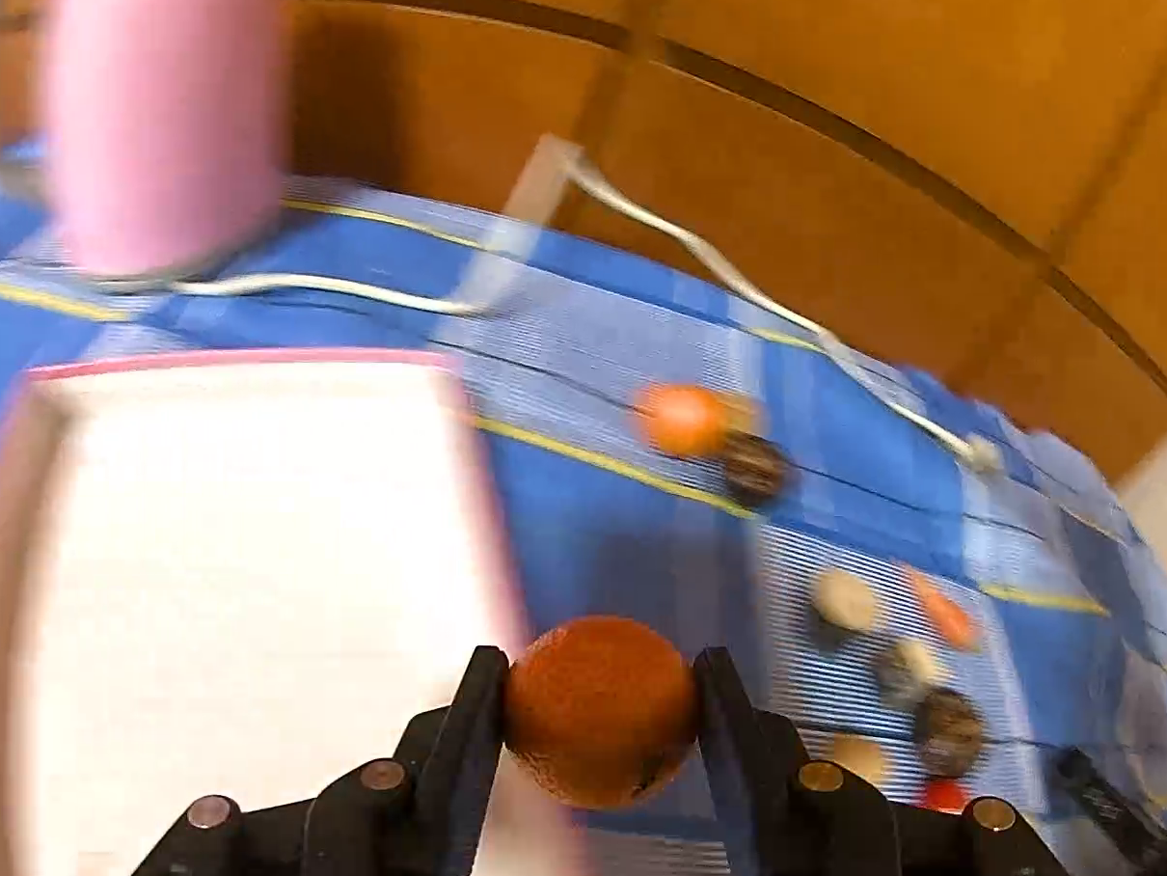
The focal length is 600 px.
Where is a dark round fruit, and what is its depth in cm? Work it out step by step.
Position in the image: (756, 465)
Edges: (722, 449), (783, 491)
Apparent size = √((783 − 722)² + (491 − 449)²) = 74 px
Real size ≈ 3.6 cm
Distance = focal length × real size ÷ apparent size = 600 × 3.6 ÷ 74 = 29.2 cm
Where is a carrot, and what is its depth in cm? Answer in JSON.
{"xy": [940, 610], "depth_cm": 28.4}
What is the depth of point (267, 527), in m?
0.189
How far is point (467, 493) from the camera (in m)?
0.197
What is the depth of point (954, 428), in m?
0.434
